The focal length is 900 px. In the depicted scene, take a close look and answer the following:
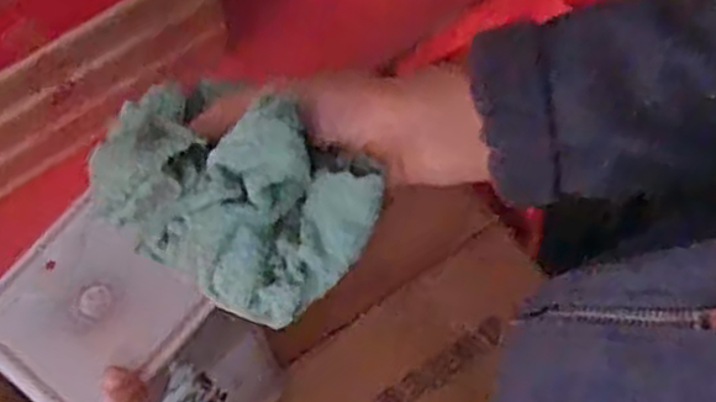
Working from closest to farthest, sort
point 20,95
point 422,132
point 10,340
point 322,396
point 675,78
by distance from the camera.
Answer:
point 675,78, point 422,132, point 10,340, point 20,95, point 322,396

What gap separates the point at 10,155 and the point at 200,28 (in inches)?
8.05

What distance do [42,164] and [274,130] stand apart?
50.7cm

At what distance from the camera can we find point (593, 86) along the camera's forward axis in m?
0.401

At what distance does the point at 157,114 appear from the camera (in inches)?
16.78

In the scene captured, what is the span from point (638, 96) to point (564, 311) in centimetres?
11.6

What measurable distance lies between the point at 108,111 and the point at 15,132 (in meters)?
0.090

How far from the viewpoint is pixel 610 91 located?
1.303 ft

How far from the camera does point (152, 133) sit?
41.2 cm

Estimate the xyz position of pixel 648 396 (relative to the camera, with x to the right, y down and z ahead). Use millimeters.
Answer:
(94, 63, 292)

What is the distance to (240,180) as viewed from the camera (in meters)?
0.410

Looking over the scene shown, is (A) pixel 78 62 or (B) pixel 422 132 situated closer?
(B) pixel 422 132

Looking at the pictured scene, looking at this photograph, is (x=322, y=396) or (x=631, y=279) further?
(x=322, y=396)

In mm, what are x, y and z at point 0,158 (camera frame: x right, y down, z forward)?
(-316, -38, 779)

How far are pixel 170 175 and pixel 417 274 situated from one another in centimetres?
46.7

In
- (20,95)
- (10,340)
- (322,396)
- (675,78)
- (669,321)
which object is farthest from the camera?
(322,396)

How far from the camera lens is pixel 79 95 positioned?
79.3 cm

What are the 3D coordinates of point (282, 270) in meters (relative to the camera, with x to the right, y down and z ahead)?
(-0.036, 0.033, 0.425)

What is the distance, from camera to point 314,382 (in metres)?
0.820

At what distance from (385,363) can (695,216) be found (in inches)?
18.36

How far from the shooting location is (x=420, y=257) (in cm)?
83.9

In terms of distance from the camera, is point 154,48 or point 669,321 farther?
point 154,48

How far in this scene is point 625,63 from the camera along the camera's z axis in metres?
0.400
